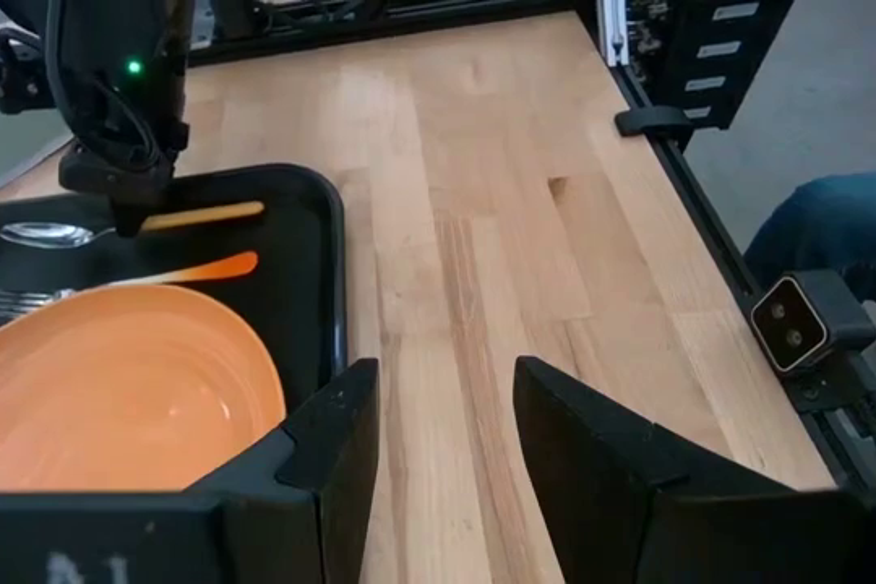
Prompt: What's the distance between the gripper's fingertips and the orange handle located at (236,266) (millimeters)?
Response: Looks like 311 millimeters.

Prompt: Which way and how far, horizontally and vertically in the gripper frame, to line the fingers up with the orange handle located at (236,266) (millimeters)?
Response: Shift 133 millimeters left and 57 millimeters down.

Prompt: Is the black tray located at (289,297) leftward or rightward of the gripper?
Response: Hmm, left.

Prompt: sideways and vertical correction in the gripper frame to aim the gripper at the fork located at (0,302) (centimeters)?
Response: It's 31.7 centimeters left and 8.5 centimeters down in the gripper's frame.

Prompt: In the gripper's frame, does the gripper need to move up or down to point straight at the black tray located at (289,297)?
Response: You'd move down.

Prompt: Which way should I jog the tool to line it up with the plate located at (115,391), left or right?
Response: Hmm, left.

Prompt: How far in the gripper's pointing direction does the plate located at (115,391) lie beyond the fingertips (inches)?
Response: 7.8 inches in the pointing direction.

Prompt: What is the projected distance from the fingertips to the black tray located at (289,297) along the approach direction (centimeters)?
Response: Roughly 25.0 centimeters.

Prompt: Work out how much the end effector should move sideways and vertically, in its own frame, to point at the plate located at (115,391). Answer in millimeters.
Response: You'd move 194 millimeters left and 117 millimeters down.

